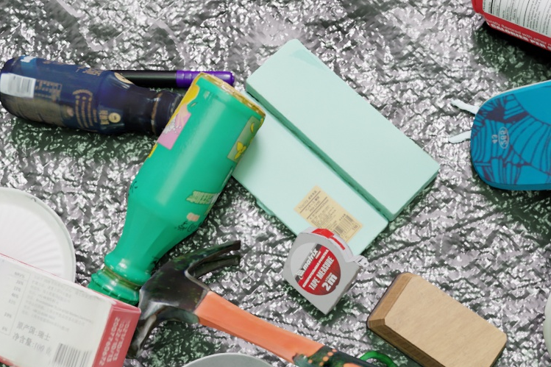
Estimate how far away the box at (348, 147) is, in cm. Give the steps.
Edges: (245, 80), (399, 214)
Real size: about 18.4 cm
Size in the image = sqrt((399 - 245)^2 + (214 - 80)^2) = 204 px
Focal length: about 680 px
Distance from the camera = focal length * real size / size in the image = 680 * 18.4 / 204 = 61.3 cm
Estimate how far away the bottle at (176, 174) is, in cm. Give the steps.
Edges: (235, 89), (110, 296)
Real size: about 20.7 cm
Size in the image = sqrt((235 - 110)^2 + (296 - 89)^2) = 242 px
Distance from the camera = focal length * real size / size in the image = 680 * 20.7 / 242 = 58.2 cm
